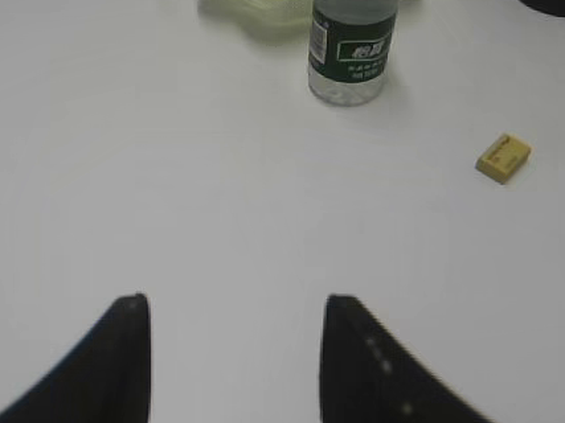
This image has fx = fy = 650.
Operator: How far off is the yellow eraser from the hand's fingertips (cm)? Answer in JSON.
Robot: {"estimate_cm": 38.1}
